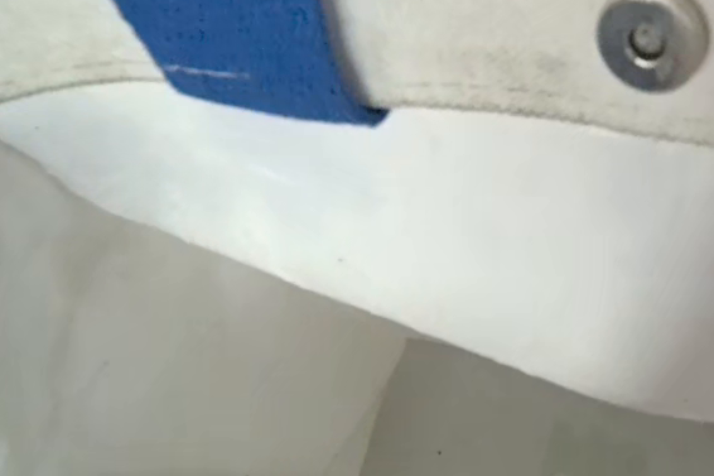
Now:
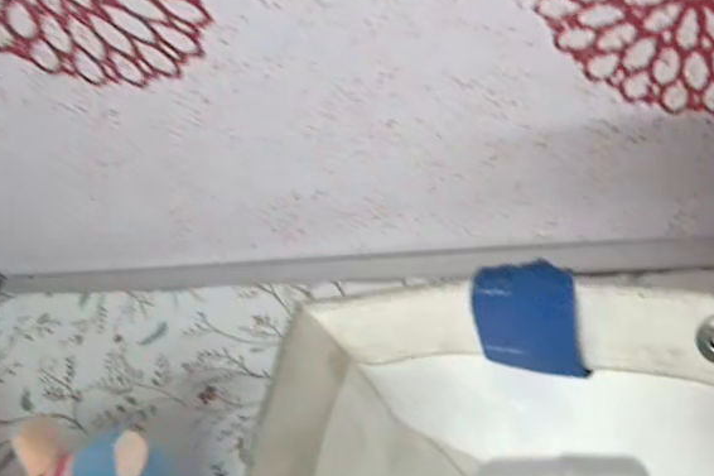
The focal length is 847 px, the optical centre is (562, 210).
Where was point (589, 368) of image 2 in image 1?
[378, 104]
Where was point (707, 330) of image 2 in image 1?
[623, 15]
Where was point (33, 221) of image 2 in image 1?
out of view
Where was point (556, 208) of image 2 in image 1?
out of view
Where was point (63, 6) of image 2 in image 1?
out of view
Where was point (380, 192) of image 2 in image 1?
out of view
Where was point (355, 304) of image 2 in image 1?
out of view
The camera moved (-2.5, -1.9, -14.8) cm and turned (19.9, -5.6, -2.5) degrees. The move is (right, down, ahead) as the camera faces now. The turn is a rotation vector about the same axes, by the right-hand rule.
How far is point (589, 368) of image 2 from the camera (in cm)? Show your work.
Same point in image 1: (378, 104)
Lens distortion: small, but non-square pixels can throw off triangulation
Estimated depth ≈ 28.2 cm
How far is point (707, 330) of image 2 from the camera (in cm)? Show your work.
Same point in image 1: (623, 15)
Lens distortion: small, but non-square pixels can throw off triangulation
Estimated depth ≈ 25.7 cm
